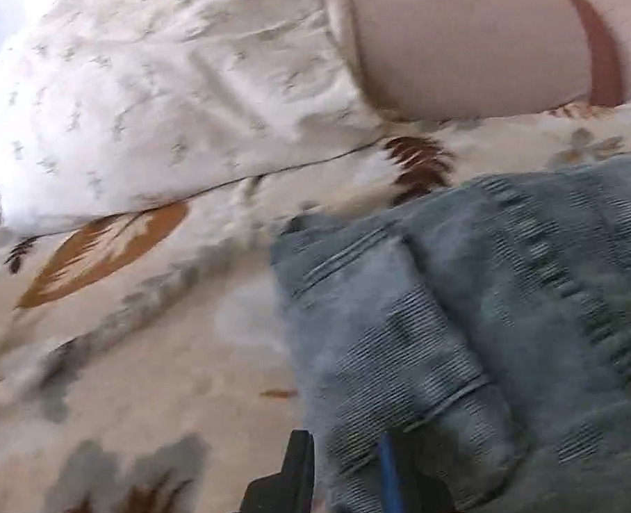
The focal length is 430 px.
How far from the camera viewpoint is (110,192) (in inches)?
13.11

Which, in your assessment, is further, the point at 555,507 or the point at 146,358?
the point at 146,358

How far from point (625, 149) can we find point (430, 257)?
1.303ft

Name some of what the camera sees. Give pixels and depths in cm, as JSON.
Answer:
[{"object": "white patterned pillow", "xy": [181, 77], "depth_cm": 32.0}, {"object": "leaf-print bedspread", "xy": [91, 355], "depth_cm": 22.3}, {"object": "pink bolster", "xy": [466, 42], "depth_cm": 43.7}]

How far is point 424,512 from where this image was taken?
0.231ft

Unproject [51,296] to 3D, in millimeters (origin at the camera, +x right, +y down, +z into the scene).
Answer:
(-198, 21, 277)

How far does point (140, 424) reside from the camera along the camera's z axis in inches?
7.25

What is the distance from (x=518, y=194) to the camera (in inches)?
5.83

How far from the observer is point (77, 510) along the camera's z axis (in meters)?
0.148

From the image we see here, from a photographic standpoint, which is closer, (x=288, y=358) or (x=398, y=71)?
(x=288, y=358)

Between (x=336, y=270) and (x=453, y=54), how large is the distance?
0.397 m

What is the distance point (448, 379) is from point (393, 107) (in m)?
0.397

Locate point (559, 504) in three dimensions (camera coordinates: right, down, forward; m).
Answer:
(0.061, 0.060, 0.081)

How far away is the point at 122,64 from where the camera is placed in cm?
31.3

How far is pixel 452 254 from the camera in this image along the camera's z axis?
0.144 metres

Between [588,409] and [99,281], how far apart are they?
30.1cm

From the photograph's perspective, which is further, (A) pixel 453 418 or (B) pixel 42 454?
(B) pixel 42 454

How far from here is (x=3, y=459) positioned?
0.555 feet
